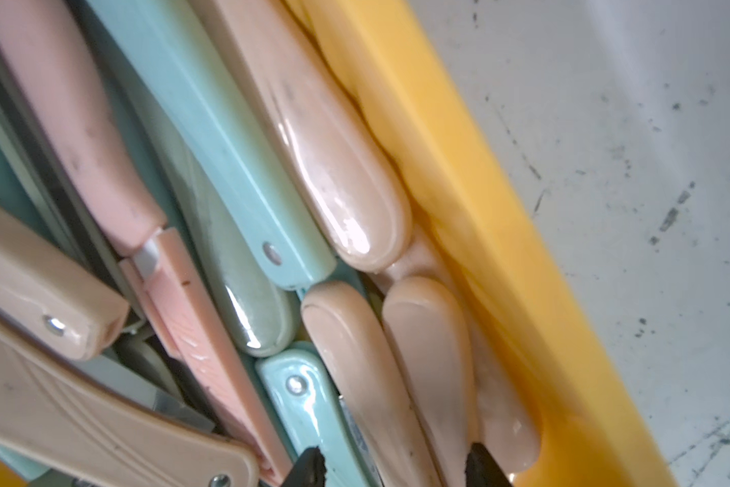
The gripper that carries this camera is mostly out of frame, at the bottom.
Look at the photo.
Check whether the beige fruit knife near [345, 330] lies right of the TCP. No.
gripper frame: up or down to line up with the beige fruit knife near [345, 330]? Up.
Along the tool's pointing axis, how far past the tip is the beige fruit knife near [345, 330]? 12 mm.
